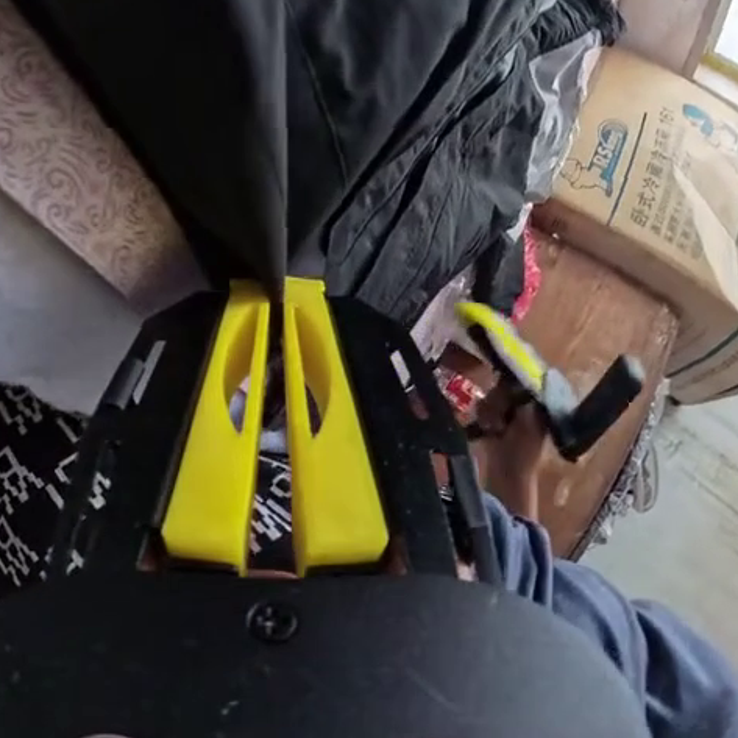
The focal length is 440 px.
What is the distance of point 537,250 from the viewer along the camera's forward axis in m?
1.334

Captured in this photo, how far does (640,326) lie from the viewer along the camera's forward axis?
1.247 m

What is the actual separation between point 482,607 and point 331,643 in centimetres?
2.1

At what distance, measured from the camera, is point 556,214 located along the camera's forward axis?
50.72 inches

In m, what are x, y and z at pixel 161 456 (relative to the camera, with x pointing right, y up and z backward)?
(-0.036, -0.016, -0.071)

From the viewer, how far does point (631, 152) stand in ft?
4.145

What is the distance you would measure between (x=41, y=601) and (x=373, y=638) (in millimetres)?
44

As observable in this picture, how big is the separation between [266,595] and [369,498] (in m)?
0.026

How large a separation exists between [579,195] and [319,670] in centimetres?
148.1

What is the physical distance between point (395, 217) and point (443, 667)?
32.6 centimetres

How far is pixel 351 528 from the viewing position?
0.071 meters

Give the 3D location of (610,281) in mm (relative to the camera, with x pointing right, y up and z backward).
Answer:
(772, 239, -1290)

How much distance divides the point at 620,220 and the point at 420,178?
117.6 centimetres

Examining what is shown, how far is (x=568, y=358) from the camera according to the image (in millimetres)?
1246

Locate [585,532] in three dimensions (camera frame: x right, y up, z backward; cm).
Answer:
(60.4, -45.3, -112.9)

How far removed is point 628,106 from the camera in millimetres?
1338

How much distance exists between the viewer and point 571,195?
1250 mm

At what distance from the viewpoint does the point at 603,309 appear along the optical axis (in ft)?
4.163
